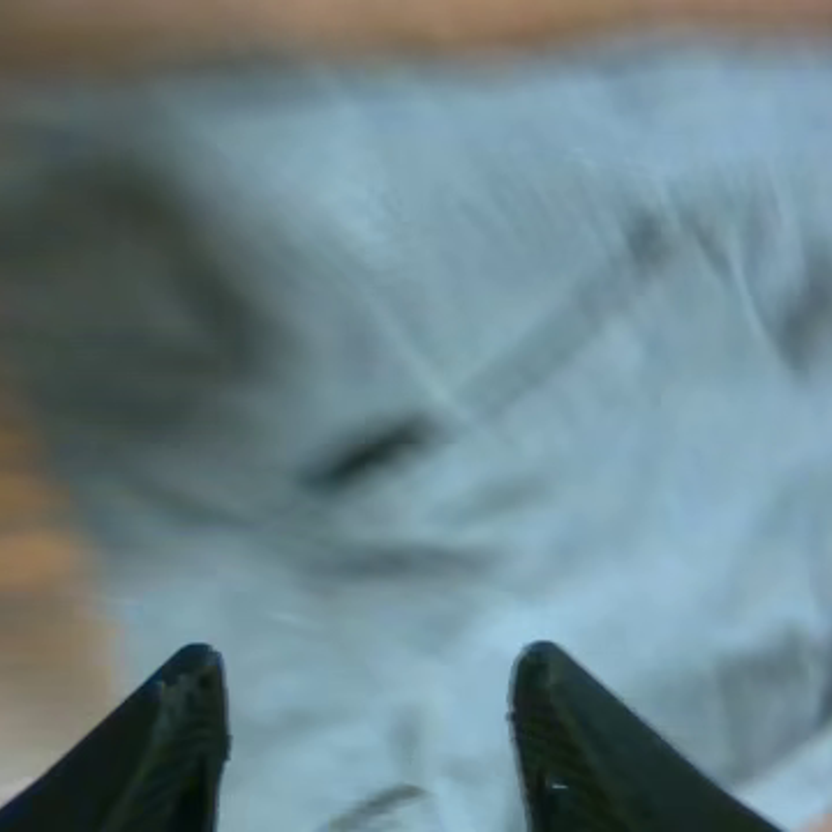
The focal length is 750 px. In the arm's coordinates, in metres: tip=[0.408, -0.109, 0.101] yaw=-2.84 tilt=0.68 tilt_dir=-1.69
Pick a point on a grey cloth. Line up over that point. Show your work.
Grey cloth: at (578, 347)
Where the gripper would land: (234, 601)
Gap right in the picture ≈ 0.107 m
Gap up in the picture ≈ 0.078 m
Picture right, in the arm's axes = (cos(yaw), sin(yaw)) = (cos(-2.84), sin(-2.84)) = (-0.955, -0.297)
Picture up, in the arm's axes = (-sin(yaw), cos(yaw)) = (0.297, -0.955)
Move = gap right · picture right + gap up · picture up = 0.107 · (-0.955, -0.297) + 0.078 · (0.297, -0.955) = (-0.079, -0.106) m
Goal = tip + move = (0.408, -0.109) + (-0.079, -0.106) = (0.329, -0.215) m
Length of the move = √((-0.079)² + (-0.106)²) = 0.132 m
Lined up before moving (within 0.02 m)? 0.132 ≥ 0.02, so no
